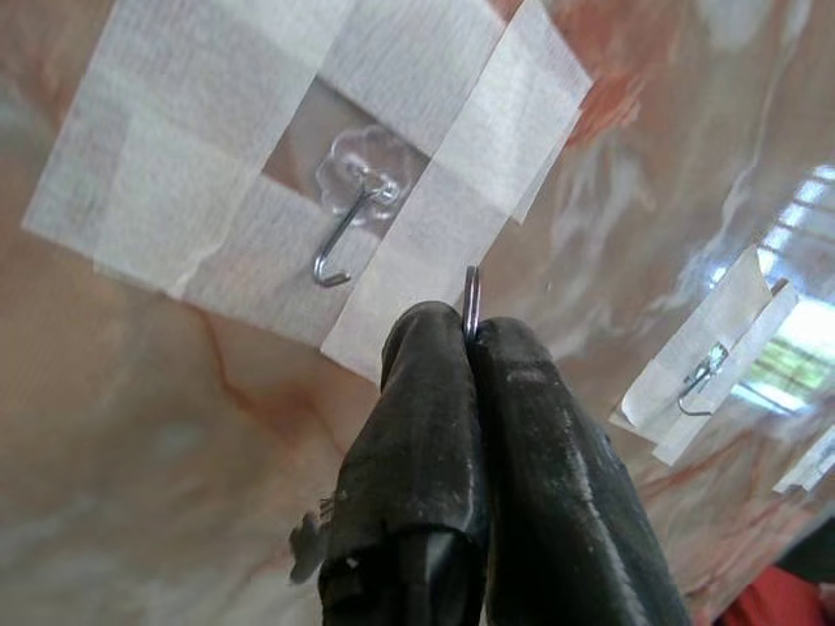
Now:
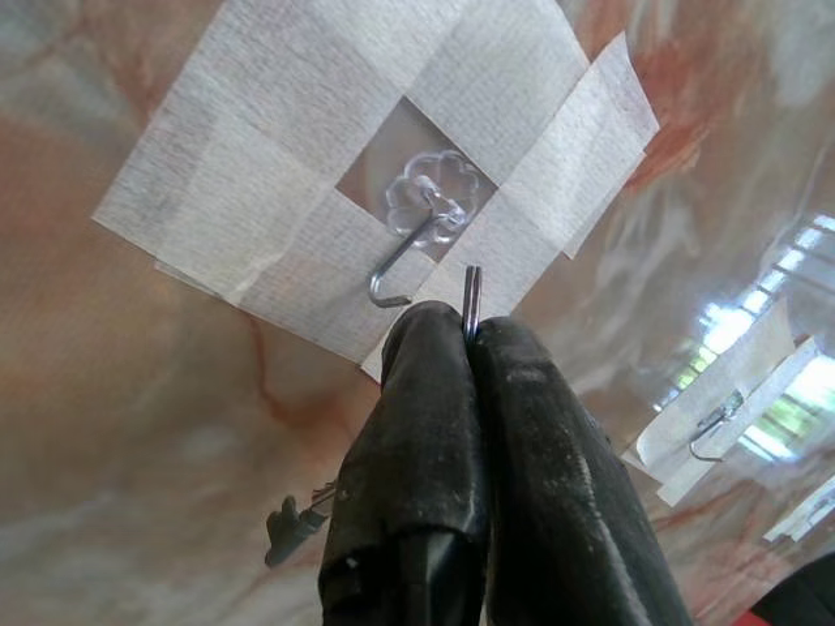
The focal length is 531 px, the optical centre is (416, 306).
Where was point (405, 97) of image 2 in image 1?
[318, 76]
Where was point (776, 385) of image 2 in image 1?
[761, 334]
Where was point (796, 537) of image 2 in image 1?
[808, 487]
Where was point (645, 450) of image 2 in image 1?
[632, 411]
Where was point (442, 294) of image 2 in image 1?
[393, 270]
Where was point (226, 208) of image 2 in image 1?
[155, 204]
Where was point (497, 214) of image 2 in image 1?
[435, 185]
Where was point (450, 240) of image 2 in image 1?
[390, 215]
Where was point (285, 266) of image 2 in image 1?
[225, 257]
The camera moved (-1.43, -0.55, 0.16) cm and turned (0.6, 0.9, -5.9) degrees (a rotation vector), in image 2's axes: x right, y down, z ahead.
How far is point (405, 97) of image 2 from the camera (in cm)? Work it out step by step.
Same point in image 1: (318, 76)
Lens distortion: small
Corrected for the turn = (318, 76) rotated by (-0.6, -0.9, 5.9) degrees = (334, 73)
Shift in x = 334 - 405 = -71 px
Pixels from centre = 334 - 416 = -82 px
Depth = (focal length · move right - pixels from centre · move ahead) / shift = (531 · (-1.43) - (-82) · 0.16) / (-71) = (-759.33 - (-13.12)) / (-71) = -746.21 / (-71) = 10.5 cm
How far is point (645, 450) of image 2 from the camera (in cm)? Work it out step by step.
Same point in image 1: (632, 411)
Lens distortion: small
Corrected for the turn = (632, 411) rotated by (-0.6, -0.9, 5.9) degrees = (611, 437)
Shift in x = 611 - 645 = -34 px
Pixels from centre = 611 - 416 = 195 px
Depth = (focal length · move right - pixels from centre · move ahead) / shift = (531 · (-1.43) - 195 · 0.16) / (-34) = (-759.33 - 31.2) / (-34) = -790.53 / (-34) = 23.3 cm
